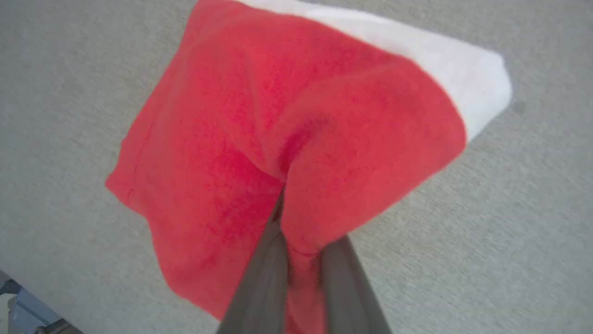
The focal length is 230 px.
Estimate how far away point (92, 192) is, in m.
0.158
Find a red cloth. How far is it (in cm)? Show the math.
Pixel: (229, 107)
Opposite edges: (204, 308), (350, 37)
Span in pixels = √((350 − 204)² + (308 − 37)²) = 308 px
Physical span ≈ 18.7 cm
Depth = focal length × physical span / span in pixels = 230 × 18.7 / 308 = 14.0 cm
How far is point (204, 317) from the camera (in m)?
0.163
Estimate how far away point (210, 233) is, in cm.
14.0
